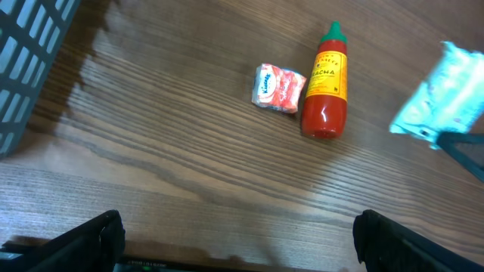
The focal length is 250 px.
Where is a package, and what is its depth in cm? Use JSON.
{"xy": [280, 82], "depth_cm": 33.5}
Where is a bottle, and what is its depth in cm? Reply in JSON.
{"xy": [323, 120], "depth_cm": 33.6}
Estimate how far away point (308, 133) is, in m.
0.360
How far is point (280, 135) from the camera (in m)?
0.369
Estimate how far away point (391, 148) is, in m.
0.439
